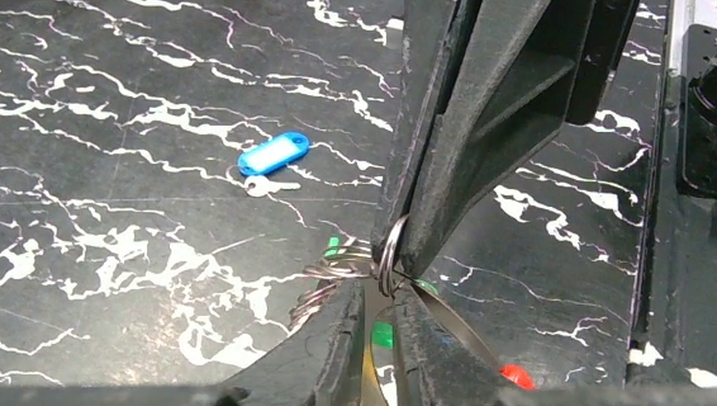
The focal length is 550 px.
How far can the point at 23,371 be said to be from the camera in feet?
0.855

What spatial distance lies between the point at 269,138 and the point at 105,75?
0.133 metres

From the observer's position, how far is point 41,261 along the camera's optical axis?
0.299 m

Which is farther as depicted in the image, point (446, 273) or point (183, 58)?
point (183, 58)

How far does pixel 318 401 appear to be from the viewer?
0.068m

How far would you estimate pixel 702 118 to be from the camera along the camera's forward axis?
382 millimetres

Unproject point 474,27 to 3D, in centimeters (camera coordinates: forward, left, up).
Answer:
(13.0, -2.8, 4.1)

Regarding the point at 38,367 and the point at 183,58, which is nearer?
the point at 38,367

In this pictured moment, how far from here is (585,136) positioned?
0.377 meters

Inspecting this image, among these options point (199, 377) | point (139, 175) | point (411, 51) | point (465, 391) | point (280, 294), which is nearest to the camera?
point (465, 391)

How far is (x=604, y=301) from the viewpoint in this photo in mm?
294

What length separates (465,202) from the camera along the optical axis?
0.500ft

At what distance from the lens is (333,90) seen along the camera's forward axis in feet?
1.294

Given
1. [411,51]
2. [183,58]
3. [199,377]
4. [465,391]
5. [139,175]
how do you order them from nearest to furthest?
[465,391]
[411,51]
[199,377]
[139,175]
[183,58]

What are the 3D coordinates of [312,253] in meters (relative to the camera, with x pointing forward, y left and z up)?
(0.308, 0.025, -0.028)

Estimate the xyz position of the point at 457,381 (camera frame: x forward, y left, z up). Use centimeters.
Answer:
(7.8, -1.5, -2.6)

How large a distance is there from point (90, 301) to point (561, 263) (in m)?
0.256

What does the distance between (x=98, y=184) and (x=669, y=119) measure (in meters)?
0.392

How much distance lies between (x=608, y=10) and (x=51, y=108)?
35.1 centimetres

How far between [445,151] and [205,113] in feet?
0.903

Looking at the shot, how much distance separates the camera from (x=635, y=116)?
1.288ft

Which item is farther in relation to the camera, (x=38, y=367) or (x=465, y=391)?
(x=38, y=367)

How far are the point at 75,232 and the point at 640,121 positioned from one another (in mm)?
378
